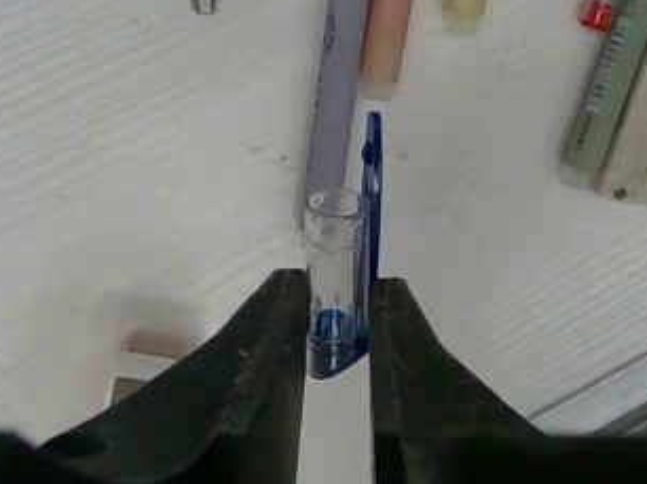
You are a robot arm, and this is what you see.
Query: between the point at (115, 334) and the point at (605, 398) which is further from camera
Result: the point at (605, 398)
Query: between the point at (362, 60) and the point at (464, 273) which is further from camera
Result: the point at (464, 273)
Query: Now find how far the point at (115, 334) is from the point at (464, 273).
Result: 10.7 centimeters
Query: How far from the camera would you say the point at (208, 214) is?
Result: 23.6 centimeters
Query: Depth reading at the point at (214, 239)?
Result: 23.9 centimeters
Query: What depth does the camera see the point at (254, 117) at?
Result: 22.9 centimeters
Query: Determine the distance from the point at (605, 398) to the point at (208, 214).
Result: 15.6 centimeters
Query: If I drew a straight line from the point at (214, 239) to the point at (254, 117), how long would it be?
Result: 3.7 centimeters
